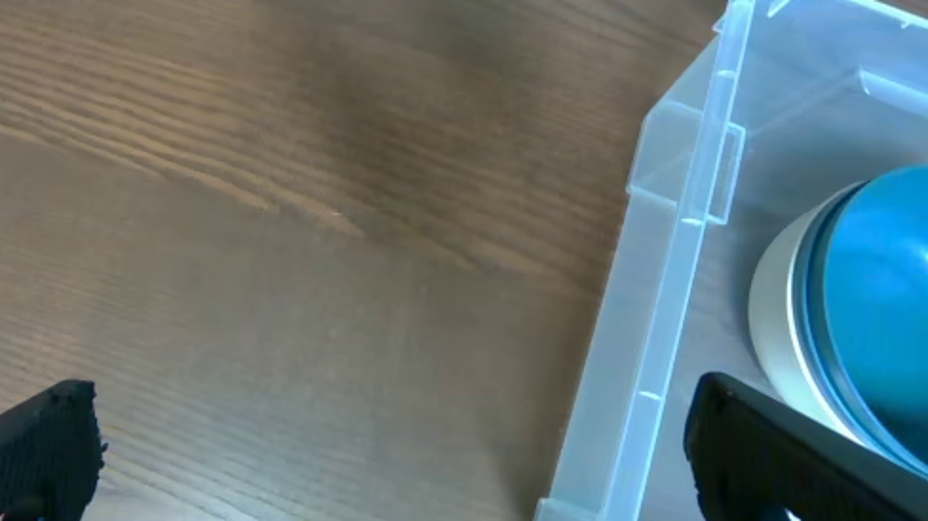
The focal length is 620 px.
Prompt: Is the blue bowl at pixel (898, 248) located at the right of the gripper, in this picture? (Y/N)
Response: Y.

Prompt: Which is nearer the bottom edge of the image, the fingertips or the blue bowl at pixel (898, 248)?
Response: The fingertips.

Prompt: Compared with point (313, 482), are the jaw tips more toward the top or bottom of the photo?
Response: Top.

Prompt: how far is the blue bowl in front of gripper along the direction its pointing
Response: 25.3 cm.

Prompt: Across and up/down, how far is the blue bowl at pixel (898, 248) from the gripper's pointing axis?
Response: Right by 32.0 cm, down by 12.5 cm.

